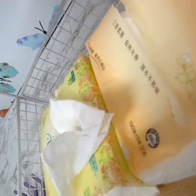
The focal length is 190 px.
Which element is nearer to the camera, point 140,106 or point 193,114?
point 193,114

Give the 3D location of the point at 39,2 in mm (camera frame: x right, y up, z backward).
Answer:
(-116, 175, -410)

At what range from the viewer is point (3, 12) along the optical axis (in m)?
0.417

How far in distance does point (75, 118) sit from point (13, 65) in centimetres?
44.2

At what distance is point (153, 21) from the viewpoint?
0.377 feet

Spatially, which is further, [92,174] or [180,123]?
[92,174]

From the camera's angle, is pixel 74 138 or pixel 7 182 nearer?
pixel 74 138

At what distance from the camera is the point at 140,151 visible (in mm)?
114

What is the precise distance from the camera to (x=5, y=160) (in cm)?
52.3

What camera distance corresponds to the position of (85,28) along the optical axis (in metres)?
0.311

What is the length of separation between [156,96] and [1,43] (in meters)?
0.458

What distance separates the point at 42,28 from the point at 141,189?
0.417 m

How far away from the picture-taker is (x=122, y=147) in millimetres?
126

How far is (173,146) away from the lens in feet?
0.321

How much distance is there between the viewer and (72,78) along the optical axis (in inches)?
7.06

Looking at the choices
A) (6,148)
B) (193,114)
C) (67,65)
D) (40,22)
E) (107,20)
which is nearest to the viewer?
(193,114)

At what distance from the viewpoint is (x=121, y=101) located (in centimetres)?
13.3

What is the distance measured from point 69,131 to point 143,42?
0.077 m

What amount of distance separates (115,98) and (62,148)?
51 mm

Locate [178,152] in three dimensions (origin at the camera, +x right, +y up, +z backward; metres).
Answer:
(0.041, -0.026, -0.096)

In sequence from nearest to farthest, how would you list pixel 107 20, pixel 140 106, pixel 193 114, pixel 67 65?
pixel 193 114 < pixel 140 106 < pixel 107 20 < pixel 67 65

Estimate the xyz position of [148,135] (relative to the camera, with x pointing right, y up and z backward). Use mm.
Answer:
(30, -21, -111)

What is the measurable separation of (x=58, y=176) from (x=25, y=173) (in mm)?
298
